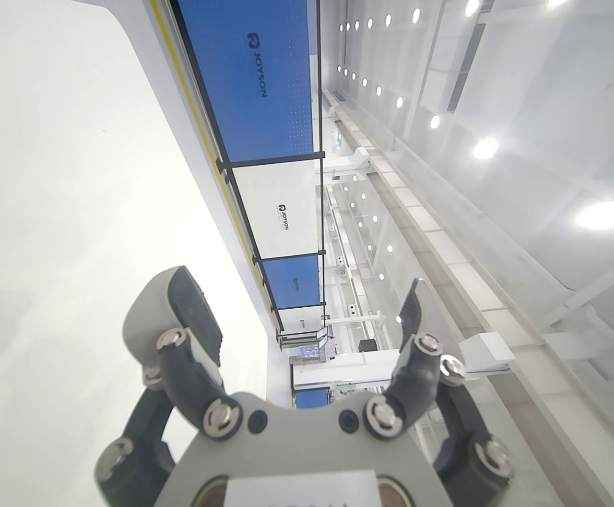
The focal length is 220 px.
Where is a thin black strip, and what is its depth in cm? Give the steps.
Location: (314, 155)
Endpoints: (222, 166), (324, 154)
Size in the image = sqrt((324 - 222)^2 + (166 - 154)^2) = 103 px
Physical size ≈ 98.5 cm
Distance from the camera = focal length * physical size / size in the image = 220 * 98.5 / 103 = 210.4 cm
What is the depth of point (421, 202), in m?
4.367
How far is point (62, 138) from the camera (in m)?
0.184
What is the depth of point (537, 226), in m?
2.528
